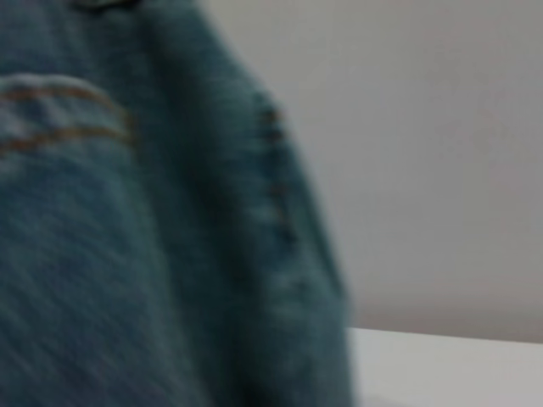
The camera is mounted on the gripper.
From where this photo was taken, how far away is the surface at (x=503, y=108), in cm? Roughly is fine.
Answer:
30
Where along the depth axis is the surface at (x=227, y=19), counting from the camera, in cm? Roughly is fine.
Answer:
36
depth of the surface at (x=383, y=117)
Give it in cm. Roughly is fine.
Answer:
34
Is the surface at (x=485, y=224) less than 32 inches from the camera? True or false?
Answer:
true
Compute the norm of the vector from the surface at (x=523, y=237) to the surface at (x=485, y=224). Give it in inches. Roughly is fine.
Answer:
1
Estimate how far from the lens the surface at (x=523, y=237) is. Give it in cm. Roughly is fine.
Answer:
33
